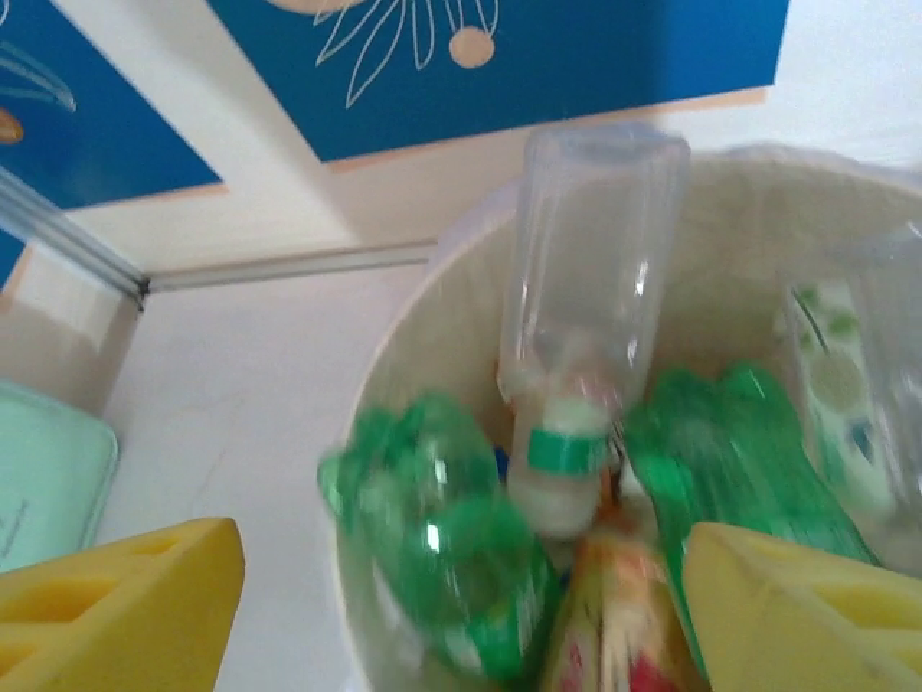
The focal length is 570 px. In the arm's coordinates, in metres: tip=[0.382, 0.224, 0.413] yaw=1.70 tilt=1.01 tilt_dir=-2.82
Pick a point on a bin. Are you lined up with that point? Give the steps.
Bin: at (418, 339)
Where the gripper would land if it went straight down: (578, 613)
Offset right in the image ≈ -0.063 m
Offset up in the image ≈ 0.120 m
Image right, in the arm's axes = (cos(yaw), sin(yaw)) = (cos(1.70), sin(1.70)) = (-0.129, 0.992)
Image up, in the arm's axes = (-sin(yaw), cos(yaw)) = (-0.992, -0.129)
Move = offset right × image right + offset up × image up = -0.063 × (-0.129, 0.992) + 0.120 × (-0.992, -0.129) = (-0.111, -0.078) m
New position = tip + move = (0.382, 0.224) + (-0.111, -0.078) = (0.271, 0.146) m
Distance to move = √((-0.111)² + (-0.078)²) = 0.136 m
Lined up (within 0.02 m)? 0.136 ≥ 0.02, so no
